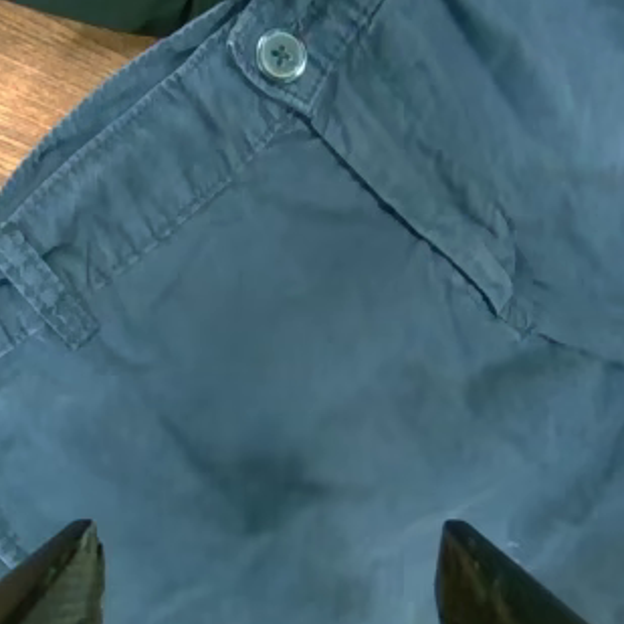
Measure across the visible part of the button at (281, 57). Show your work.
Real size ≈ 1.7 cm
Endpoints: (281, 31), (281, 81)
Size in pixels = 81 − 31 = 50 px
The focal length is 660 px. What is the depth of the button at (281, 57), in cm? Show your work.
Distance from the camera = focal length × real size / size in pixels = 660 × 1.7 / 50 = 22.4 cm
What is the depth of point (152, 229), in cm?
21.4
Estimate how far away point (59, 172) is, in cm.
20.2
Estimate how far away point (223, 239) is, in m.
0.227
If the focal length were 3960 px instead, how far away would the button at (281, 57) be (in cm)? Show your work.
Distance from the camera = focal length × real size / size in pixels = 3960 × 1.7 / 50 = 134.6 cm
